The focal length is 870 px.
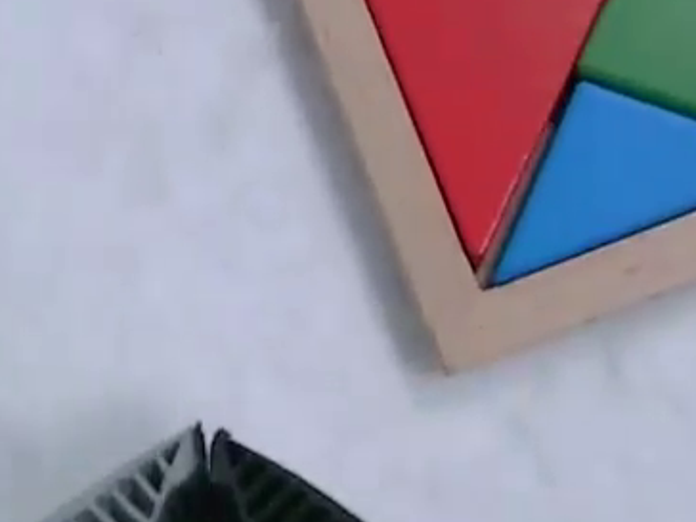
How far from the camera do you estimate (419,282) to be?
14.1 cm

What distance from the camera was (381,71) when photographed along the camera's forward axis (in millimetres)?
145

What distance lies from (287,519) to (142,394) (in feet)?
0.135

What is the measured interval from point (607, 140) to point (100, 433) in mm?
94

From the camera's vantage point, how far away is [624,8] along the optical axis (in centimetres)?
14.5

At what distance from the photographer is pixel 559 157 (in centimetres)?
14.2

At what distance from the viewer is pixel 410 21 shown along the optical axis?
0.146 meters

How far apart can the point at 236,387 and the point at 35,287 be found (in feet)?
0.125

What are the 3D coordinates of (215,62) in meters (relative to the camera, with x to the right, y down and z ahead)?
(-0.022, -0.033, 0.145)

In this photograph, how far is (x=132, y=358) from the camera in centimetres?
14.1

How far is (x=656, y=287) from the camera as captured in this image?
0.460ft

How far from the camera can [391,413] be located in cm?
14.1

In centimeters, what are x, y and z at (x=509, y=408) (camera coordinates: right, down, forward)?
(2.5, 2.3, 14.1)

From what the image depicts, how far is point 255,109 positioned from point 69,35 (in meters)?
0.035

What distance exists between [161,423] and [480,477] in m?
0.052

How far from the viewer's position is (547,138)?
14.4 cm

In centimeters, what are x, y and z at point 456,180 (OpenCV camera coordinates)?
(1.7, -1.3, 14.3)

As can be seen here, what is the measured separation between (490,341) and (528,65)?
44 mm
